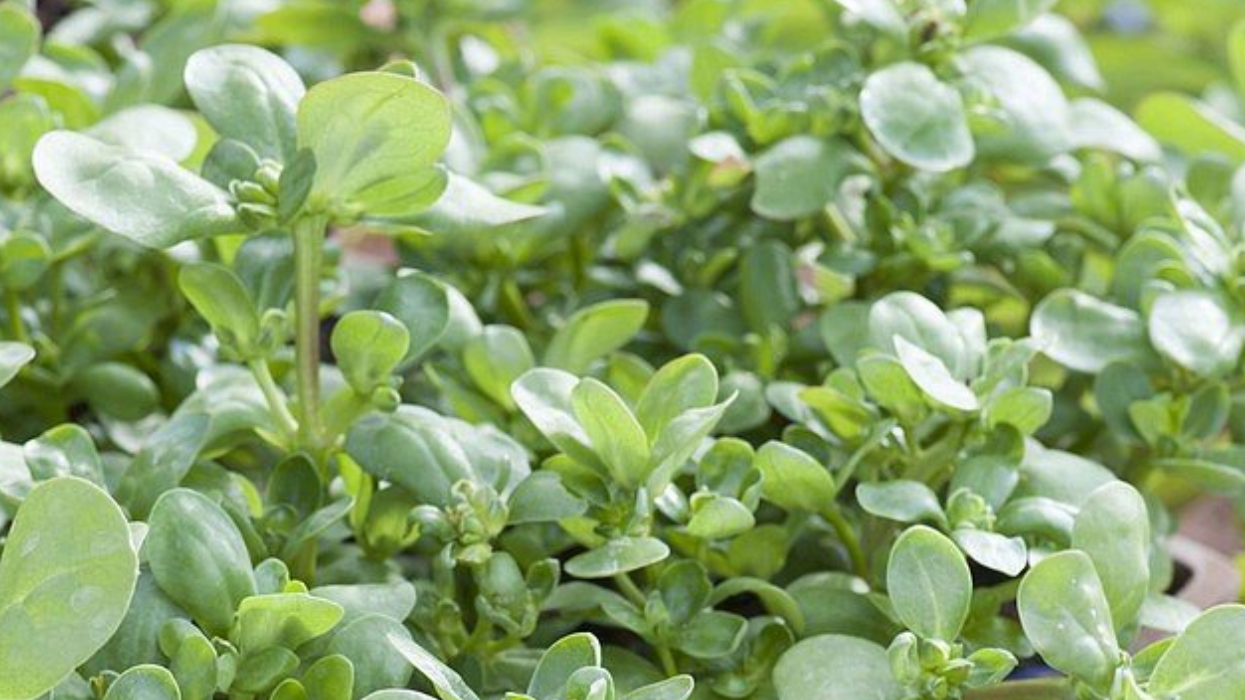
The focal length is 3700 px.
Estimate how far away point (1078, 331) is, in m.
0.576
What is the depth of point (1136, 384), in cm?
57.8
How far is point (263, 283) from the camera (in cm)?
55.2
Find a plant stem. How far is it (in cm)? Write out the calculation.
Location: (307, 329)
Edge pixels: (307, 215), (307, 450)
Span in pixels = 450 − 215 = 235 px
Actual span ≈ 3.4 cm
Depth = focal length × actual span / span in pixels = 3700 × 3.4 / 235 = 53.5 cm
